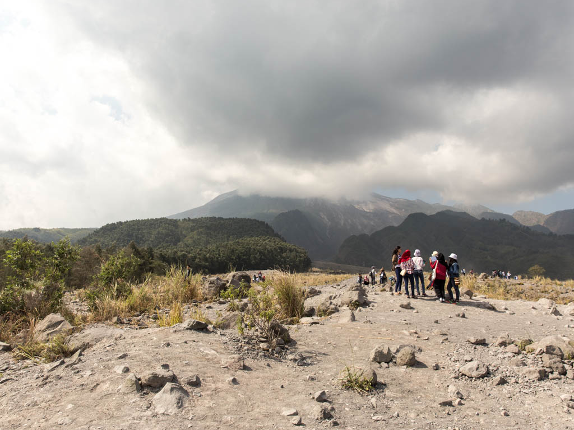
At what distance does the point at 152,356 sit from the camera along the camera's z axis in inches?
192

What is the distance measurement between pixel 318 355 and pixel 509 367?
11.2 ft

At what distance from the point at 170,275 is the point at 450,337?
985 centimetres

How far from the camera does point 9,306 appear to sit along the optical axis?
308 inches

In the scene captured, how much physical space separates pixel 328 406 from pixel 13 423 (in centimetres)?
345

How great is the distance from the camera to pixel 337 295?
12547 millimetres

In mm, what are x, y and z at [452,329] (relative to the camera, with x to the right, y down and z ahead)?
(4496, 3138, 8008)

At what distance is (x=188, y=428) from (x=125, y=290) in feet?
26.6

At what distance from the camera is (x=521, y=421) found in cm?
371

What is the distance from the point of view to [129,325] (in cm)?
739

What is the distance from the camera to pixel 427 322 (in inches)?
344

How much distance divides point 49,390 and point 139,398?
1.36 metres

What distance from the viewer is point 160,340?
223 inches

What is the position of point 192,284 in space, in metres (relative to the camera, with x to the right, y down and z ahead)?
(-3.47, 2.60, 11.38)

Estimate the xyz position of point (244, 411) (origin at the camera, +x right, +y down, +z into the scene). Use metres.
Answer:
(-0.51, 2.38, 3.68)

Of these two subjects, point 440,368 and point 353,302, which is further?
point 353,302

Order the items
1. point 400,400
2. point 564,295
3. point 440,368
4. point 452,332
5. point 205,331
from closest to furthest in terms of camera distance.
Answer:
1. point 400,400
2. point 440,368
3. point 205,331
4. point 452,332
5. point 564,295

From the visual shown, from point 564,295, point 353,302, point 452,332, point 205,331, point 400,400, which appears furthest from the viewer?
point 564,295

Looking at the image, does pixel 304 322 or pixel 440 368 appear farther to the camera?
pixel 304 322

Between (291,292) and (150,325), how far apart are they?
148 inches

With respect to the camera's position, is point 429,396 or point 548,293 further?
point 548,293

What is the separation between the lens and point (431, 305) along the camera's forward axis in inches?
451

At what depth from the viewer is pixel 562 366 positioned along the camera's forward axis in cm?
496
